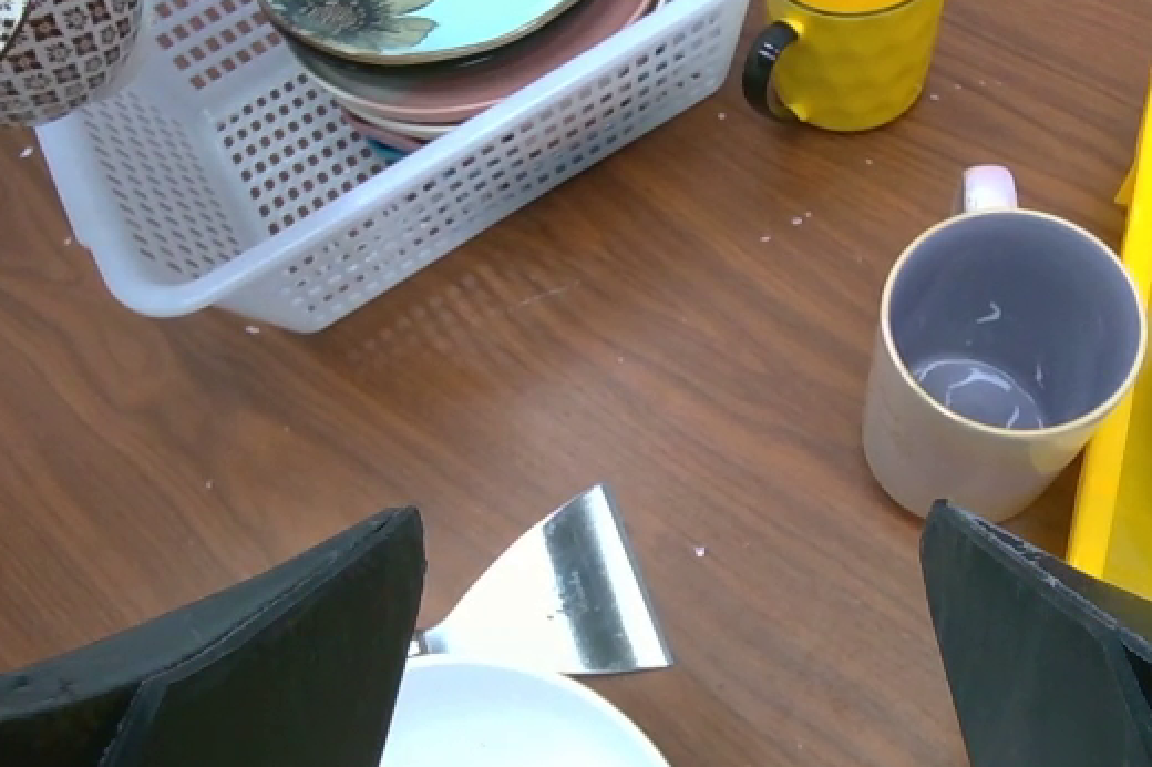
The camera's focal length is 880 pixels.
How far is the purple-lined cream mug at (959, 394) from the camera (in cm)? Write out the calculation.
Real span ≈ 12.8 cm
Endpoints: (886, 488), (1086, 231)
Apparent span = √((1086 - 886)² + (488 - 231)²) = 326 px
Distance from the camera = focal length × real span / apparent span = 880 × 12.8 / 326 = 34.6 cm
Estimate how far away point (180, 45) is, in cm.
50.2
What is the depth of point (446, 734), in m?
0.332
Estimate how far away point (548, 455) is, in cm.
42.0
